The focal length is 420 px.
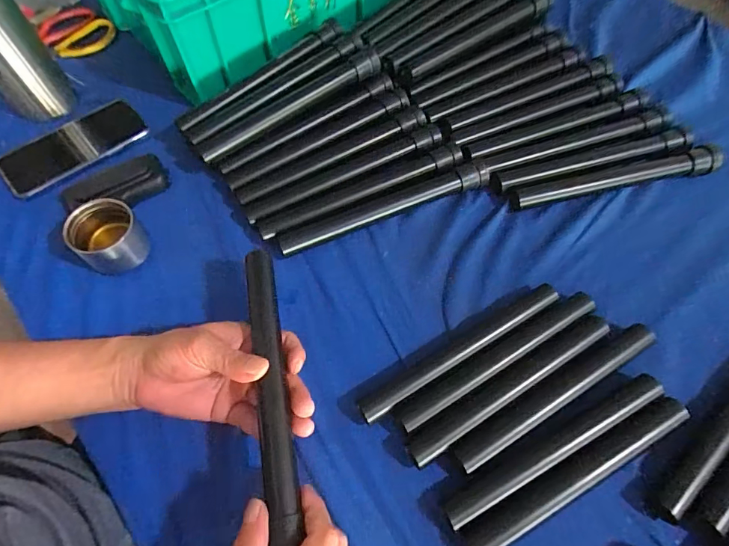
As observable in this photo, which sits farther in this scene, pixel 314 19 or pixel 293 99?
pixel 314 19

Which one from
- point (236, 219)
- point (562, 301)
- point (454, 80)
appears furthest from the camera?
point (454, 80)

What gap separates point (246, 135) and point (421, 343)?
307 millimetres

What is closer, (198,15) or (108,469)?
(108,469)

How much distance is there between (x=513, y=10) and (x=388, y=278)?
42.8 cm

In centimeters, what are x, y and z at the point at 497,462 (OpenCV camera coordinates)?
(10.9, 15.5, 34.0)

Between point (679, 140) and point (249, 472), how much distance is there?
0.591 metres

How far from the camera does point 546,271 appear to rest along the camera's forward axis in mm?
442

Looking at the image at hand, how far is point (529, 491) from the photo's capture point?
1.088ft

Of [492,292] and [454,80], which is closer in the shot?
[492,292]

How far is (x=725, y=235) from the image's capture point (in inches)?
18.09

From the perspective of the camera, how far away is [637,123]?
0.507m

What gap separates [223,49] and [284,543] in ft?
1.689

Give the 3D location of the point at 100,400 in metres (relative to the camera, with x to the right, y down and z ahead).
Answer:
(-0.218, 0.105, 0.343)

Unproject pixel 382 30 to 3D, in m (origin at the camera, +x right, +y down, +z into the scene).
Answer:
(0.023, -0.322, 0.551)

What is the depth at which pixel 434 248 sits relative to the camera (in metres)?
0.451

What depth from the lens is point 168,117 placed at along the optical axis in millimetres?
508

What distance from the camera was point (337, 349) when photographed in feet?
1.328

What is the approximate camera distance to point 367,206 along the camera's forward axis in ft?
1.500

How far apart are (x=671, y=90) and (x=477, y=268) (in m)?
0.397

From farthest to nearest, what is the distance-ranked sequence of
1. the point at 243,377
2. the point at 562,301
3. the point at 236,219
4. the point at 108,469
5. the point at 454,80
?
1. the point at 454,80
2. the point at 236,219
3. the point at 562,301
4. the point at 108,469
5. the point at 243,377

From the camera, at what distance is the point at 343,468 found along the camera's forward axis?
1.149ft

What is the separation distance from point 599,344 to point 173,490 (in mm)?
402
